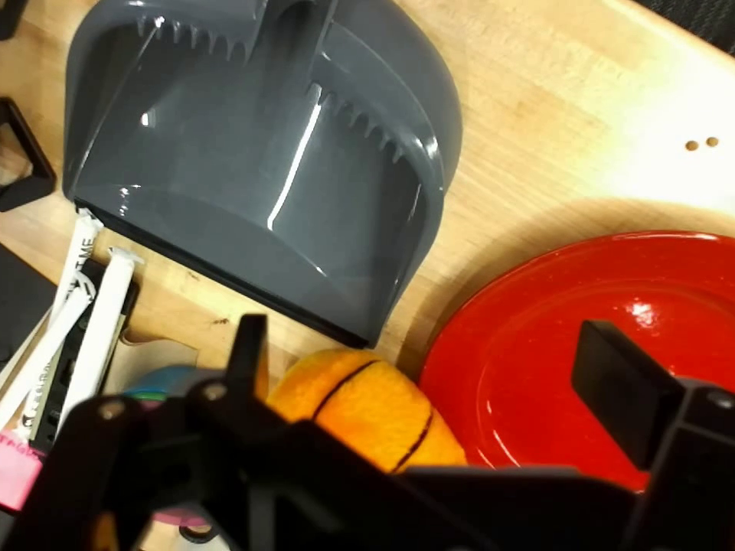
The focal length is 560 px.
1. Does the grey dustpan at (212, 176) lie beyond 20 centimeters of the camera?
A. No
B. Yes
B
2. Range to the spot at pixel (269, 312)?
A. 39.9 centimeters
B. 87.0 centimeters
A
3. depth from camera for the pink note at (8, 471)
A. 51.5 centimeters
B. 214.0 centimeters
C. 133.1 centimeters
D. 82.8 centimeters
A
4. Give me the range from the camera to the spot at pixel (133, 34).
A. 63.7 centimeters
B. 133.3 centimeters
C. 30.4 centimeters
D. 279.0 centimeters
C
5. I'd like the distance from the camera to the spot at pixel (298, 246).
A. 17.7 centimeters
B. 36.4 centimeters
B
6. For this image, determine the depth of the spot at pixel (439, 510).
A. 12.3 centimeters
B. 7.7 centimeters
B
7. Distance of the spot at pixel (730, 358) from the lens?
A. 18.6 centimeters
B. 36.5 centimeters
B
